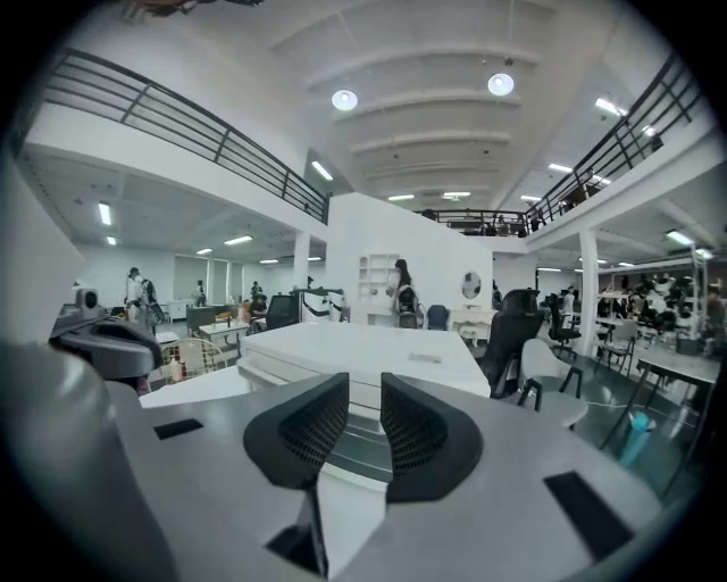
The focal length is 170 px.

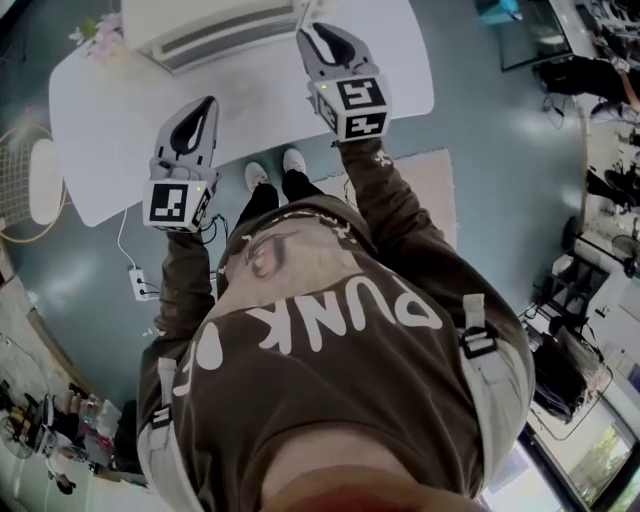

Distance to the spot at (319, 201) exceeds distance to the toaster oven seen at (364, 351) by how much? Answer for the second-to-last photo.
Approx. 3.67 m.
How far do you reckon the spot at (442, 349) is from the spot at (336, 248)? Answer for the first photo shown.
Approx. 3.89 m.
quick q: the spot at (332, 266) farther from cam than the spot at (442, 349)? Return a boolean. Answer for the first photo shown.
True
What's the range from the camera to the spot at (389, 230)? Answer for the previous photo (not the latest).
Approx. 3.62 m.
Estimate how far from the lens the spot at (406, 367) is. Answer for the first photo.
Approx. 0.21 m.
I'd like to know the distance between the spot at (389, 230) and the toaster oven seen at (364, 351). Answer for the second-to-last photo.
Approx. 3.66 m.
